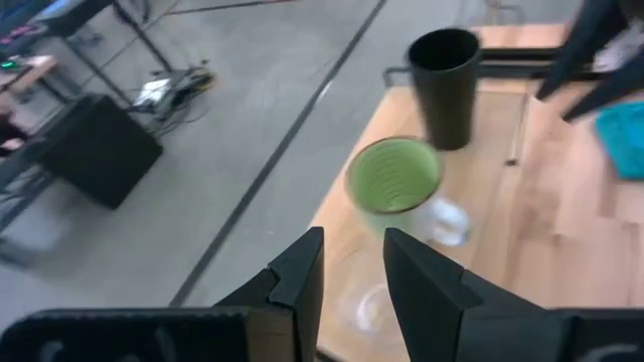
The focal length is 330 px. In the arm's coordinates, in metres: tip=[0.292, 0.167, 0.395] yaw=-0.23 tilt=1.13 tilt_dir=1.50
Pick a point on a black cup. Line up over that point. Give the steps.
Black cup: pixel (446, 85)
Where the gripper would land: below the picture
Gap right in the picture: about 0.083 m
Gap up in the picture: about 0.250 m
Picture right, in the arm's axes = (cos(yaw), sin(yaw)) = (cos(-0.23), sin(-0.23)) = (0.974, -0.228)
Picture up, in the arm's axes = (-sin(yaw), cos(yaw)) = (0.228, 0.974)
Move = gap right * picture right + gap up * picture up = 0.083 * (0.974, -0.228) + 0.250 * (0.228, 0.974) = (0.138, 0.225) m
Goal = tip + move = (0.292, 0.167) + (0.138, 0.225) = (0.430, 0.392) m
Distance to move = sqrt(0.138^2 + 0.225^2) = 0.264 m
Lined up to begin with (within 0.02 m)? 0.264 >= 0.02, so no
